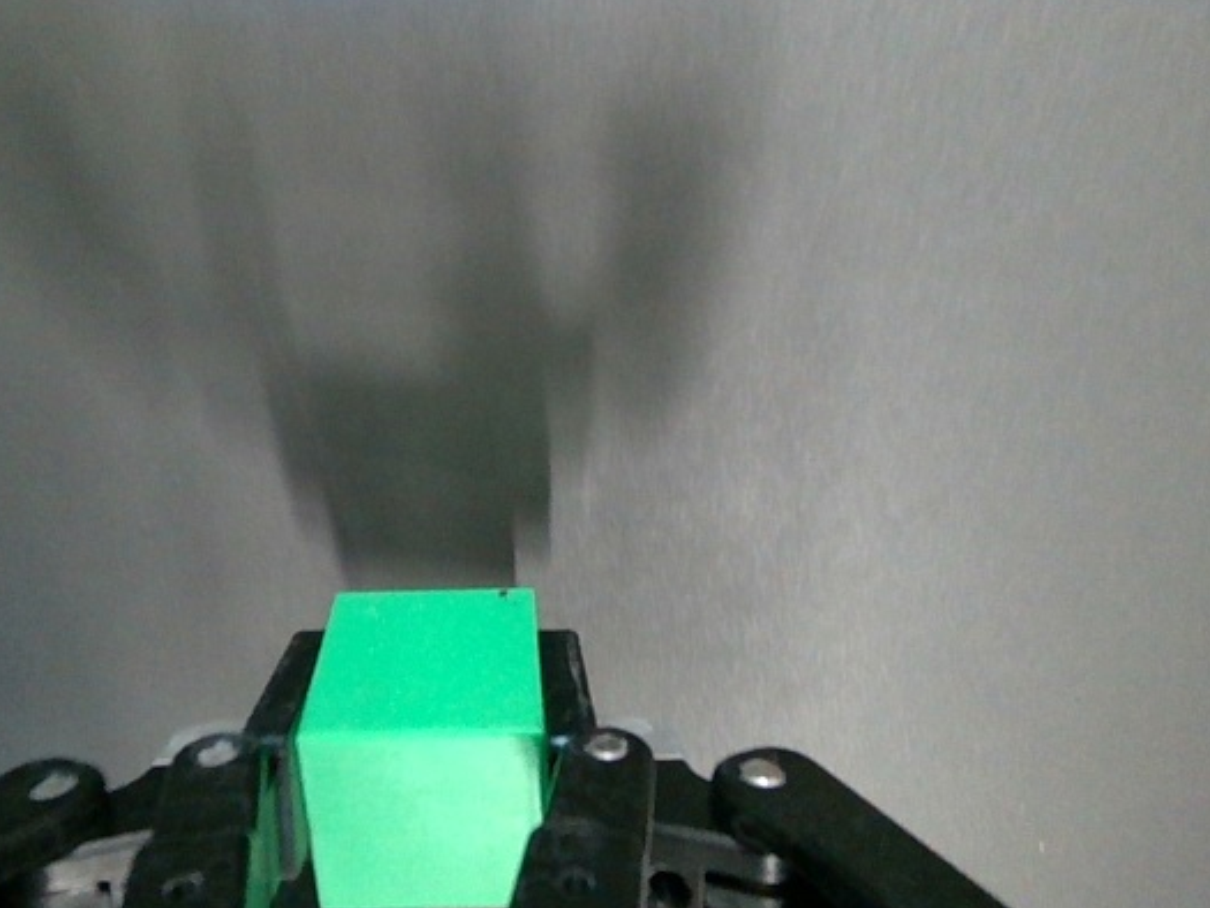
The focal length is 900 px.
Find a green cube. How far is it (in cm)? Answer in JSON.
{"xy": [427, 770], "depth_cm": 11.9}
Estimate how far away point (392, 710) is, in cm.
12.2
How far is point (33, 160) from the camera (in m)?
0.157
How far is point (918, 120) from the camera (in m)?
0.138
